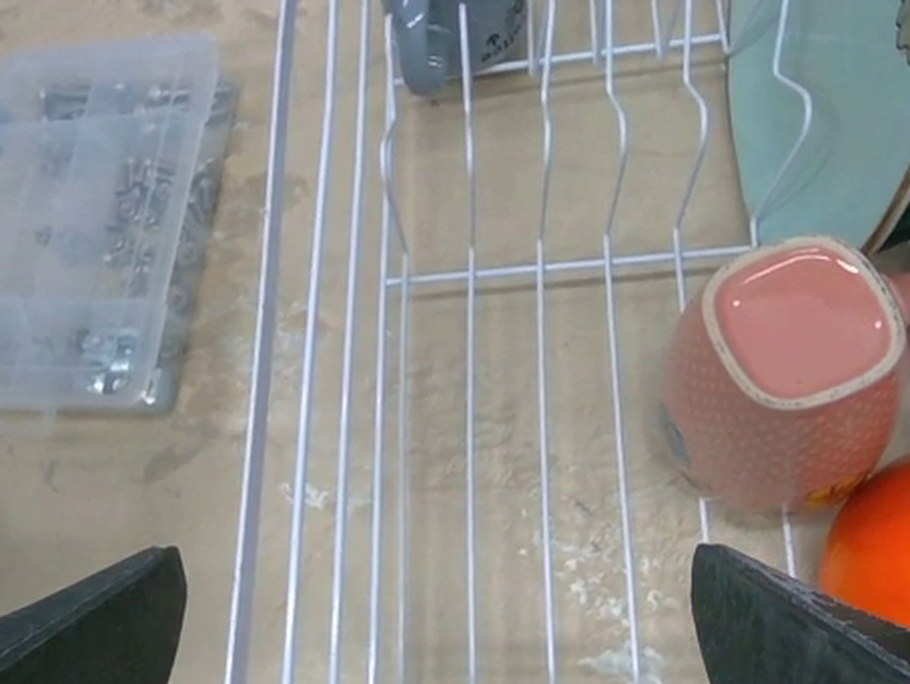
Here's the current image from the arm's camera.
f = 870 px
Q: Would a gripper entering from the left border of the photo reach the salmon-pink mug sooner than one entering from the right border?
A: No.
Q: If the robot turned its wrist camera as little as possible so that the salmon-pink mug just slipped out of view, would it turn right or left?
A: Left.
